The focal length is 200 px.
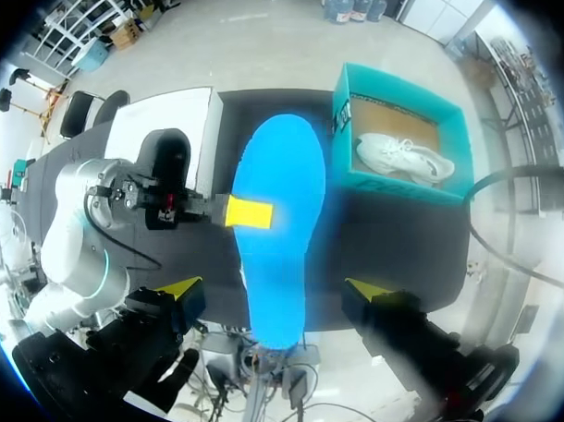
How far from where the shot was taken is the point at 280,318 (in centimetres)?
17.4

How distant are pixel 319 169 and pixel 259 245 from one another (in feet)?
0.30

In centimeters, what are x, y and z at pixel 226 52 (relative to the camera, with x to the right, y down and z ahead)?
(-49.0, -145.8, 129.6)

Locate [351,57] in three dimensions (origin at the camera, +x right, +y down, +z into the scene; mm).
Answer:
(642, -1375, 1270)

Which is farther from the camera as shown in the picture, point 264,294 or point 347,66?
point 347,66

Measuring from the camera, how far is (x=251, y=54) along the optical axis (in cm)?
129.2

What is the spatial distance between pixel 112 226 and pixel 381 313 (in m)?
0.28

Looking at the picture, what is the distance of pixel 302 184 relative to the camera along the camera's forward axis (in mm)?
182

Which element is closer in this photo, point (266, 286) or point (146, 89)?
point (266, 286)

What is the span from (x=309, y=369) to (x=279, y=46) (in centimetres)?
248.6

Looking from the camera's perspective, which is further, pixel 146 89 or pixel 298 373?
pixel 146 89

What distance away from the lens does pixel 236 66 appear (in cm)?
129.3

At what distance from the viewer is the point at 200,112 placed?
1.327ft

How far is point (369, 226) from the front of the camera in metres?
0.49

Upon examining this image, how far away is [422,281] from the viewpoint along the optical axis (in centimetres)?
48.2

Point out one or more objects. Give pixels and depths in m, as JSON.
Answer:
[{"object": "insole", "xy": [276, 199], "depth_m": 0.180}, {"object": "shoebox", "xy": [357, 176], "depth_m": 0.363}]

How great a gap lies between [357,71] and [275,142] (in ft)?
1.24

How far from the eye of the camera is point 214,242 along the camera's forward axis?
1.632 feet
